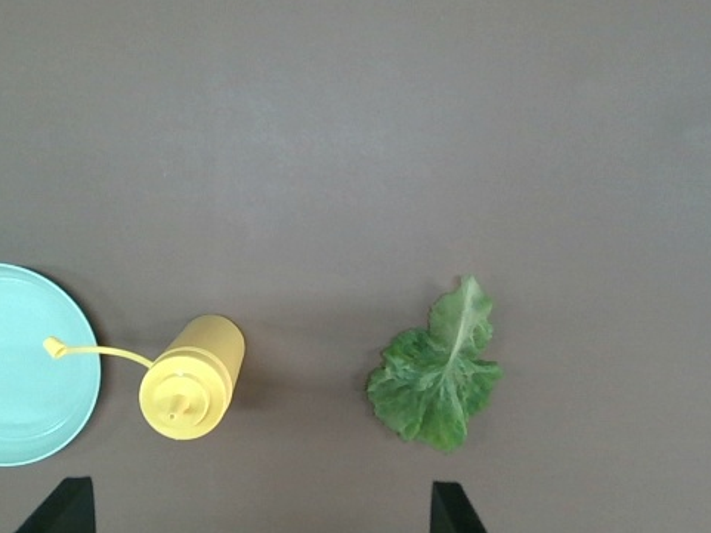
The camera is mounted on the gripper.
The forward offset of the yellow bottle from the gripper's fingertips along the tool axis is 23.0 cm.
Straight-line range from the fingertips to the lettuce leaf: 40.5 cm.
With respect to the gripper tips, the lateral displacement of the yellow bottle is 7.0 cm left.
